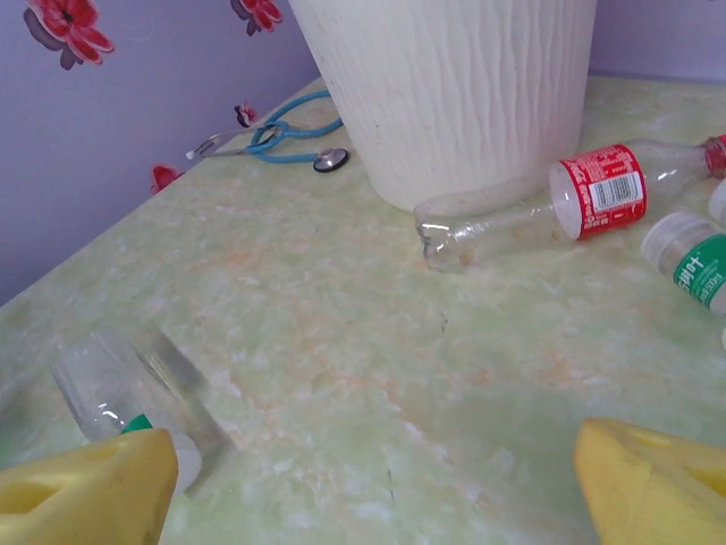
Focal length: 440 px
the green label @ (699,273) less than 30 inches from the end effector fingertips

yes

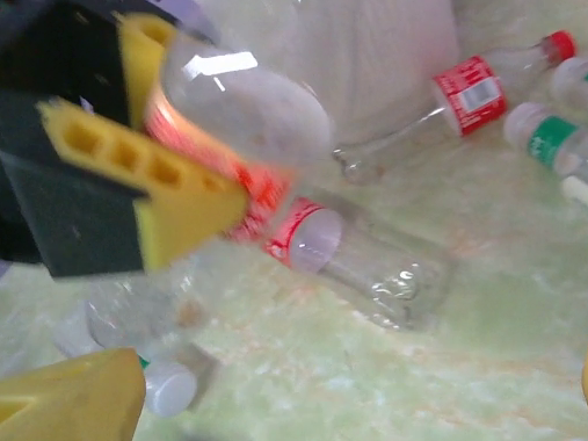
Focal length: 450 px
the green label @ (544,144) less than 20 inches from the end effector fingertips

yes

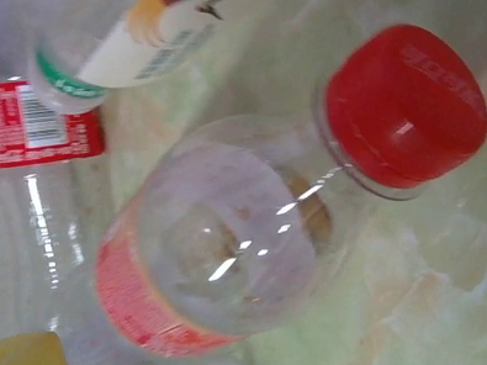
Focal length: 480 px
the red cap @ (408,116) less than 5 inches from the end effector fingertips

yes

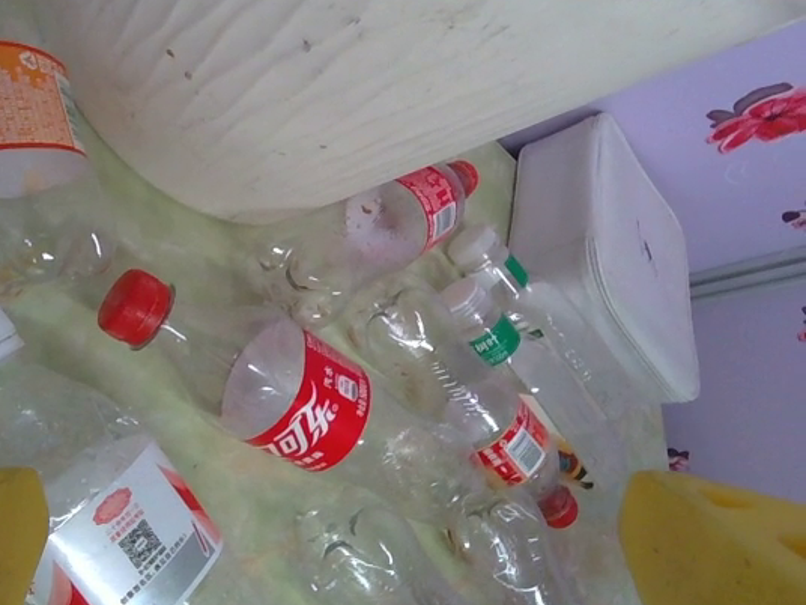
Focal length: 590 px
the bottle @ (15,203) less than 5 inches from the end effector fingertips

no

